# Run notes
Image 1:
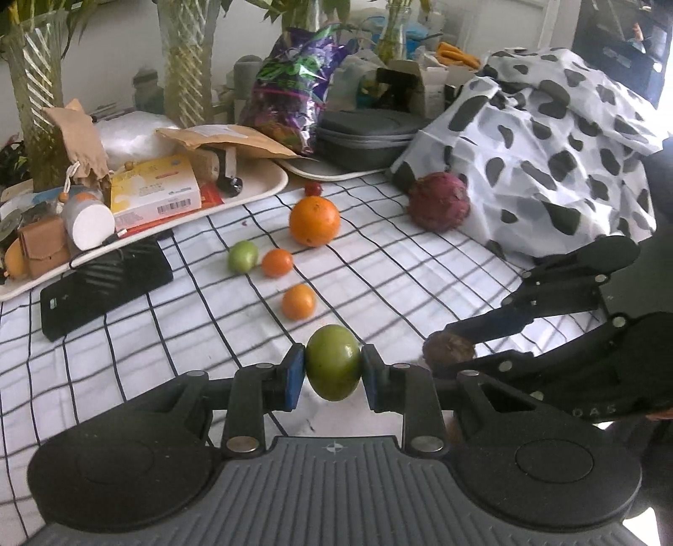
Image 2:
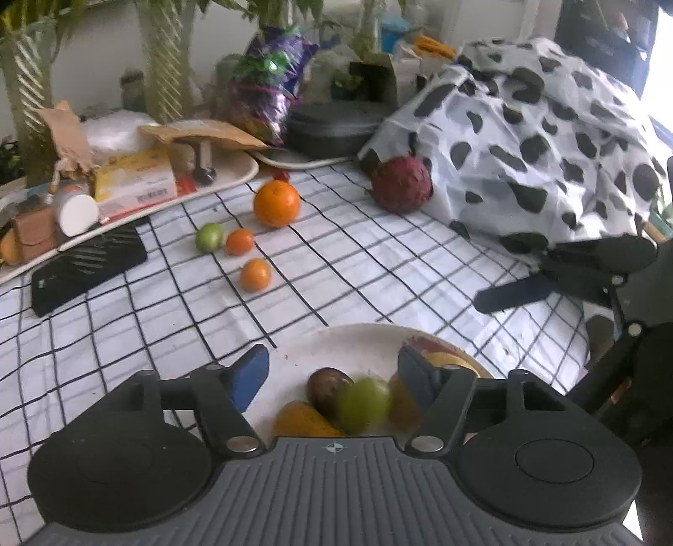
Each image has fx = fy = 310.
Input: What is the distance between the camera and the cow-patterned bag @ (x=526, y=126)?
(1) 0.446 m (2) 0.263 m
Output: 1
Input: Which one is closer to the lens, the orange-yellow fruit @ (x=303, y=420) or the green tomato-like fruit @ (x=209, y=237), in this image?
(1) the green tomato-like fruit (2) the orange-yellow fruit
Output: 2
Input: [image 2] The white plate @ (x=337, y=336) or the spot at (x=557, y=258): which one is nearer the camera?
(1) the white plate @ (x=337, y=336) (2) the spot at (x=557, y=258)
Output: 2
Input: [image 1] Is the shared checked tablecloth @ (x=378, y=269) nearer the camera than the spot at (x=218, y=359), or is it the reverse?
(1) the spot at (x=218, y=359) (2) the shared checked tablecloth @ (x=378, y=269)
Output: 1
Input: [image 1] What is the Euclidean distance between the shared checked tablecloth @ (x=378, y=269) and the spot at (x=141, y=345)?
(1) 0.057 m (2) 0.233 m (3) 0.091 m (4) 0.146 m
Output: 2
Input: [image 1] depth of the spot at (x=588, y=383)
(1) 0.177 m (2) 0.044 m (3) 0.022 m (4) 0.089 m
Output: 4
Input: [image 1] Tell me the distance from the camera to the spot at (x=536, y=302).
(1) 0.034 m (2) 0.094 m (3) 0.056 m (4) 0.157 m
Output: 4
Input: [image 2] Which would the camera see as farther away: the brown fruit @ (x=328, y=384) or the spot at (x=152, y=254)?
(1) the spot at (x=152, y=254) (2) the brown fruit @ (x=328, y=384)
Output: 1
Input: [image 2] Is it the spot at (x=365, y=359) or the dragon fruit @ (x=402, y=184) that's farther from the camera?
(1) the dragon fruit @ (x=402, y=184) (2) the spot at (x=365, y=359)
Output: 1
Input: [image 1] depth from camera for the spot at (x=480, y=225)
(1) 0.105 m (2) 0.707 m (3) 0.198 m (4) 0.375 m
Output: 4
